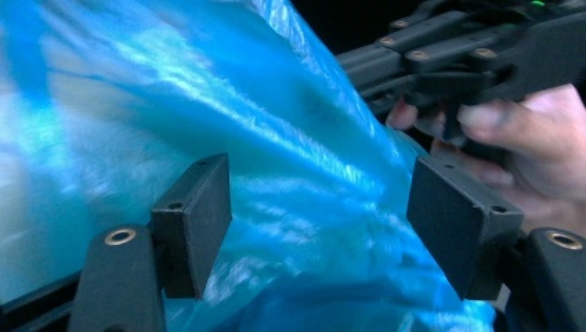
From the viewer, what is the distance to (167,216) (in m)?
0.07

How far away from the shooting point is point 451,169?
0.09m

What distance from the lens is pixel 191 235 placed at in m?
0.07

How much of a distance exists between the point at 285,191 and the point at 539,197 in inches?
6.12

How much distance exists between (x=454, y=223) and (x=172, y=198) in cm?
7.3

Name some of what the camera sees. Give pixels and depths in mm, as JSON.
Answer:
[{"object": "blue bag", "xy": [277, 139], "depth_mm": 121}]

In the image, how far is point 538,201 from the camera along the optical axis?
0.582 feet

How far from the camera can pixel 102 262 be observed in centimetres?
6.0

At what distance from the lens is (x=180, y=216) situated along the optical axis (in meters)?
0.07

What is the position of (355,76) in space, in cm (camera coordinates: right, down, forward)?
(2.7, -3.8, 12.7)

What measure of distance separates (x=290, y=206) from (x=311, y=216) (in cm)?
1.1

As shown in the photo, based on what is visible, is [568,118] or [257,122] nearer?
[257,122]

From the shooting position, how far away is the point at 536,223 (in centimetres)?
19.0

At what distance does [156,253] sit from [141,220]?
33mm

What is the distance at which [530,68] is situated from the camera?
0.383ft

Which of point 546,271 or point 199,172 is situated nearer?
point 546,271

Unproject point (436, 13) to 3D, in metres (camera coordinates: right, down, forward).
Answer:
(0.071, -0.076, 0.148)

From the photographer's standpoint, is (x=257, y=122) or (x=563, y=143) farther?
(x=563, y=143)
